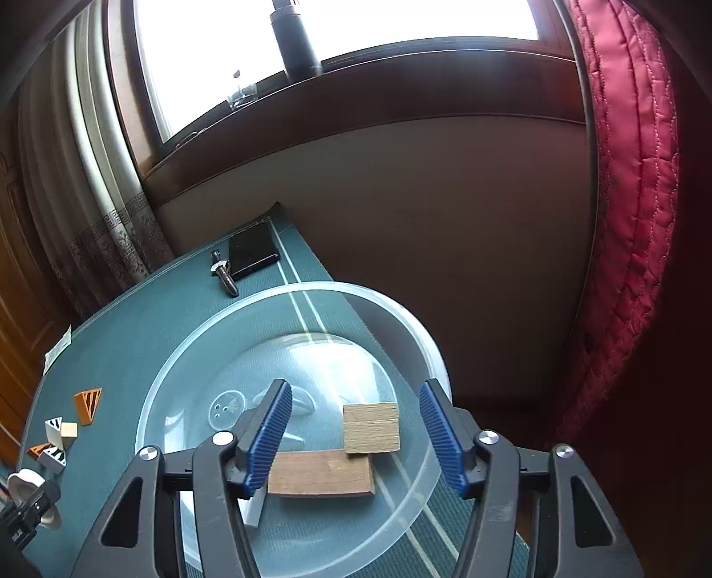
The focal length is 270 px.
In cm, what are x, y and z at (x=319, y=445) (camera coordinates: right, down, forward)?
(-2.4, 8.3, 15.5)

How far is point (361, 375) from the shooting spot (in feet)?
0.62

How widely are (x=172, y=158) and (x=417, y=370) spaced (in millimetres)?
714

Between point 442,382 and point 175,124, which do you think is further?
point 175,124

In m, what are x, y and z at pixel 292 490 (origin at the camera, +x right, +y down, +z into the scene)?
(-0.036, 0.096, 0.123)

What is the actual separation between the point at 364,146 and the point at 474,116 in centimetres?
18.6

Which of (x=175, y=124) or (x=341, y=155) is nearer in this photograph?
(x=341, y=155)

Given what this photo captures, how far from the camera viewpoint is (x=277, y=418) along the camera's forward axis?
0.10 metres

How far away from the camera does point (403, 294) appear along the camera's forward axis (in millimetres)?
567

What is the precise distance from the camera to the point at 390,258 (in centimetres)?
52.0

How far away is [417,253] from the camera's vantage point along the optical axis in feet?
1.63

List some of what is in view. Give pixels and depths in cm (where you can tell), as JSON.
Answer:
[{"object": "flat brown block", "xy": [320, 474], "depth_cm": 12.8}, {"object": "clear bowl", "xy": [178, 369]}, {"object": "white block", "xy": [253, 507], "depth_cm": 11.9}, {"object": "wooden cube", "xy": [370, 426], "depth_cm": 14.2}]

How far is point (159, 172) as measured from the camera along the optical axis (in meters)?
0.51

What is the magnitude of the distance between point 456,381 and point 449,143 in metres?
0.60

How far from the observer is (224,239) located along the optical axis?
0.48 metres

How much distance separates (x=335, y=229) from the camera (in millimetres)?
513

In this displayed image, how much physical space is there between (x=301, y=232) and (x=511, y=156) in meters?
0.42

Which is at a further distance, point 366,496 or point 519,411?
point 519,411
